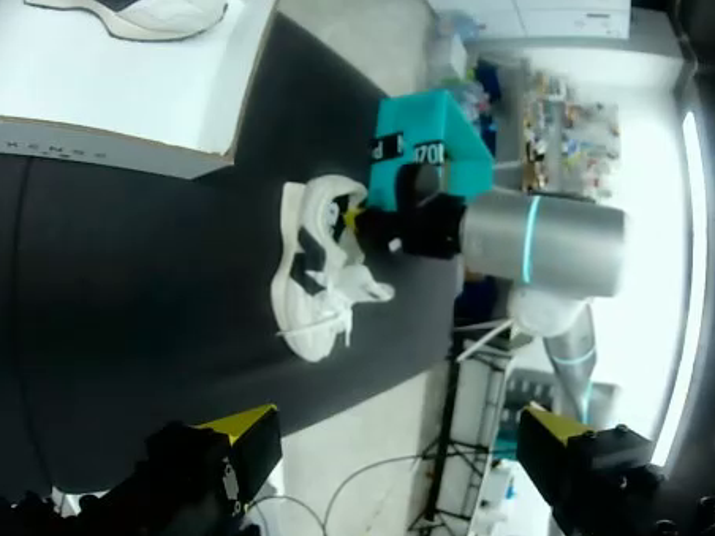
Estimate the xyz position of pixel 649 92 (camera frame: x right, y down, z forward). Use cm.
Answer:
(310.7, -206.3, 223.3)

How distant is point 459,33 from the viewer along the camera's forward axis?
2493mm

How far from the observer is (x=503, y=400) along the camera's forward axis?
2.554 metres

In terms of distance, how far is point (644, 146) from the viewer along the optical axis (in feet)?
7.575

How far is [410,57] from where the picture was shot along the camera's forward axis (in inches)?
88.74

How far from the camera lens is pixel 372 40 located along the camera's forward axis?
1.852 metres

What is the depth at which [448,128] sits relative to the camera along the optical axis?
759 millimetres

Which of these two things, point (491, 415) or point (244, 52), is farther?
point (491, 415)

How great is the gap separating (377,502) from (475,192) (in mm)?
2562

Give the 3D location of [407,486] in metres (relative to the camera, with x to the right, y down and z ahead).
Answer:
(0.421, 2.118, 2.722)

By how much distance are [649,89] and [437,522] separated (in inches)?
226.87

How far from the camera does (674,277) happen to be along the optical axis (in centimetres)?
208.9

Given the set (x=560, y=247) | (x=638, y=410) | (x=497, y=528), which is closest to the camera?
(x=560, y=247)

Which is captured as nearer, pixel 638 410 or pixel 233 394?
pixel 233 394

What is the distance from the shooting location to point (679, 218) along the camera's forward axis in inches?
82.33

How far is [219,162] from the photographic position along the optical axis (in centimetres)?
31.5

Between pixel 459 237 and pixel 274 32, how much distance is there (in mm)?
432

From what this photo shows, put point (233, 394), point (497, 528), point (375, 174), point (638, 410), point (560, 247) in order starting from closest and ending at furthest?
point (560, 247) → point (233, 394) → point (375, 174) → point (638, 410) → point (497, 528)

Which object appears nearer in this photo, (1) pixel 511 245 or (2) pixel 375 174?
(1) pixel 511 245

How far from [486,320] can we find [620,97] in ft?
9.598

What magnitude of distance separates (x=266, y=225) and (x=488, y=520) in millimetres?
3566

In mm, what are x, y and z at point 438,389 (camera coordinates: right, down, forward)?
(794, 1217, 3103)

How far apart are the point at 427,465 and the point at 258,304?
344.0 cm
